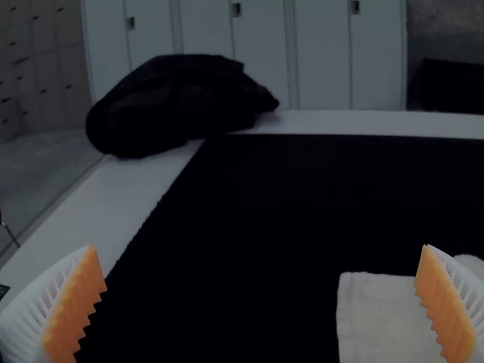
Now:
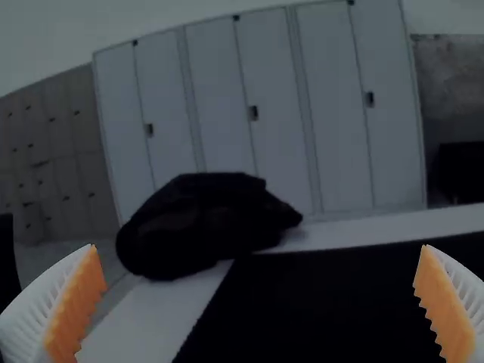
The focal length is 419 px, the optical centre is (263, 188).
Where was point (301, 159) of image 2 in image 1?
[281, 57]
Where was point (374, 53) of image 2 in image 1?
out of view
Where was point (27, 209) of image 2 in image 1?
[5, 105]
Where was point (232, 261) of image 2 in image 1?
[203, 140]
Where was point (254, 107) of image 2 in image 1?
[237, 4]
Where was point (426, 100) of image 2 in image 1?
[413, 15]
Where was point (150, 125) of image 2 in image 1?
[132, 18]
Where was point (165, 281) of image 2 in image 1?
[134, 160]
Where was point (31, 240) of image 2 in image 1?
[7, 136]
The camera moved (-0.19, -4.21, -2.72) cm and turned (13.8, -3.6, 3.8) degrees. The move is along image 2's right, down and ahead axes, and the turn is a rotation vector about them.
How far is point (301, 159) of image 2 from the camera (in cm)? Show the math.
In image 1: (281, 57)
Lens distortion: too large to triangulate
Depth ≈ 353.7 cm
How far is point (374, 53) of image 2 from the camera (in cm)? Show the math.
In image 1: out of view, so can't triangulate
Depth ≈ 319.5 cm
